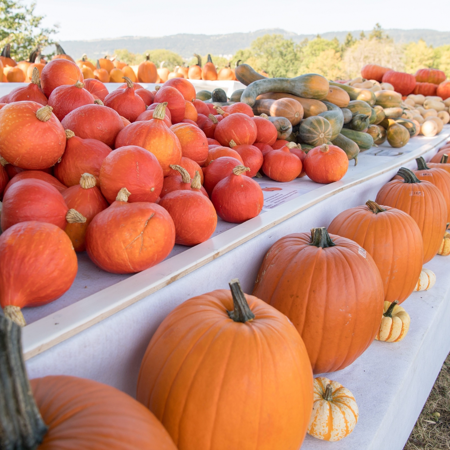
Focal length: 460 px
Q: Report the depth value at the pumpkin stem @ x=12, y=389. Reply in plain English.
A: The distance from the camera to the pumpkin stem @ x=12, y=389 comes out to 0.460 m.
Q: What's nearer the camera in this picture, the large orange pumpkin @ x=47, y=405 or the dark green squash @ x=288, y=87? Reply in plain English.
A: Comparing how far the large orange pumpkin @ x=47, y=405 and the dark green squash @ x=288, y=87 are from the camera, the nearer is the large orange pumpkin.
